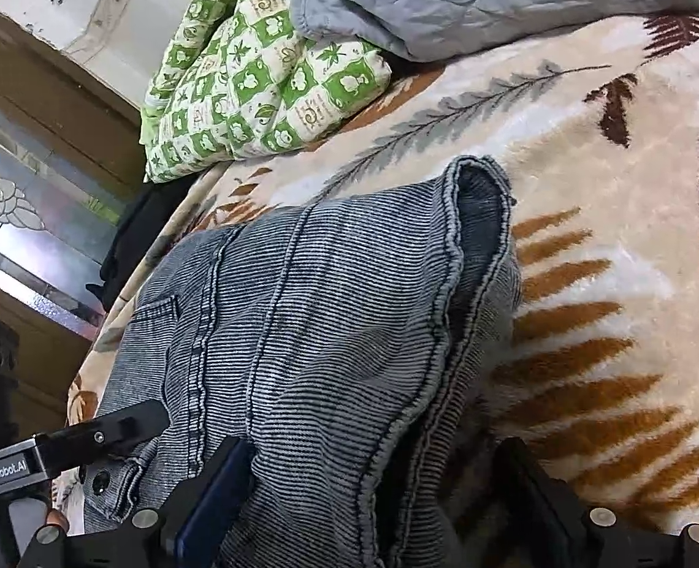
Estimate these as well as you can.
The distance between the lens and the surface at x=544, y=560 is 60 mm.
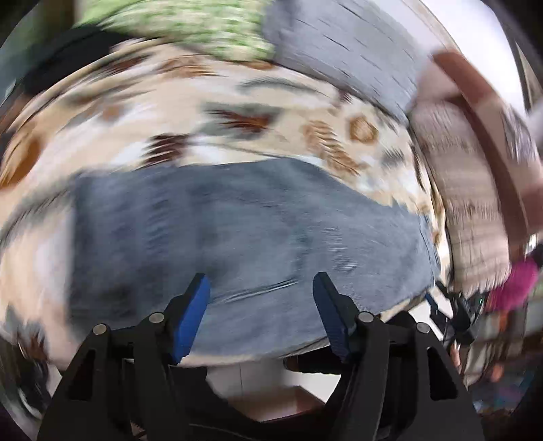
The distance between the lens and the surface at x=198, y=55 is 345 mm.
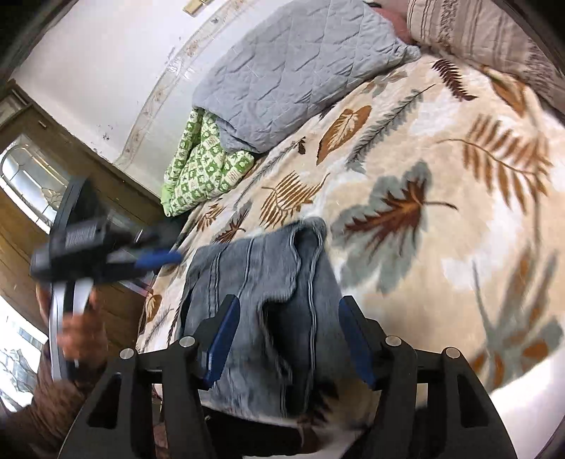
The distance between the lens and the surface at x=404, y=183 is 216 mm.
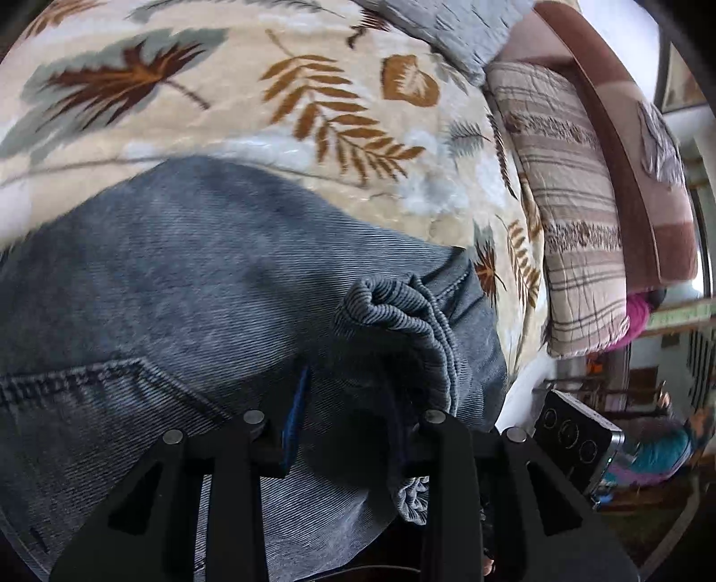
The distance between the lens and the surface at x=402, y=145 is 227 mm.
